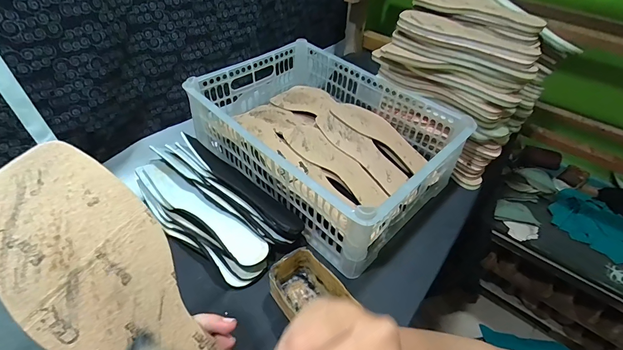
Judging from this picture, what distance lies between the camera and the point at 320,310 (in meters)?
0.181

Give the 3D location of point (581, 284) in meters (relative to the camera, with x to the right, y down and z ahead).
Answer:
(0.680, 0.276, 0.823)

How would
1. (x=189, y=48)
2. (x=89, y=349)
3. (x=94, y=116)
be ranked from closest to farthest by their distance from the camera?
(x=89, y=349) < (x=94, y=116) < (x=189, y=48)

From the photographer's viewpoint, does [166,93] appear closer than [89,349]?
No

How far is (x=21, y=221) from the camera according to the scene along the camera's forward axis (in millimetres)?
181

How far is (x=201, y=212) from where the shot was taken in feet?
1.718

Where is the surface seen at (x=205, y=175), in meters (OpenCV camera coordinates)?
(-0.175, 0.000, 0.539)

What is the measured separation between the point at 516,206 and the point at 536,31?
0.560 meters

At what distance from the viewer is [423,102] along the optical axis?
23.85 inches

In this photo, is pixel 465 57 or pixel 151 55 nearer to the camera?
pixel 465 57

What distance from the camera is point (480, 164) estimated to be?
0.625 metres

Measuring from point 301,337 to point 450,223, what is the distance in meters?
0.494

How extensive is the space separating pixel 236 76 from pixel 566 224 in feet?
3.116

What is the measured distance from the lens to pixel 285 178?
1.670 feet

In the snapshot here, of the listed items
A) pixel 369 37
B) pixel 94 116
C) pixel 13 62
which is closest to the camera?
pixel 13 62

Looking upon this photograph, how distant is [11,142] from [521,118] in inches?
37.55

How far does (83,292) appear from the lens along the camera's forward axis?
0.192m

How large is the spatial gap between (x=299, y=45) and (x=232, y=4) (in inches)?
6.95

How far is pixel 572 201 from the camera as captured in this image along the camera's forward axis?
36.89 inches

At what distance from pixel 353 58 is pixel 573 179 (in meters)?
0.809

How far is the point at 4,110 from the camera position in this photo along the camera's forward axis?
50.0 centimetres

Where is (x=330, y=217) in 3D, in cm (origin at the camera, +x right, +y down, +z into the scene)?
(2.8, 6.3, 47.6)

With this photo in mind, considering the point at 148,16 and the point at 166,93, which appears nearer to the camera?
the point at 148,16
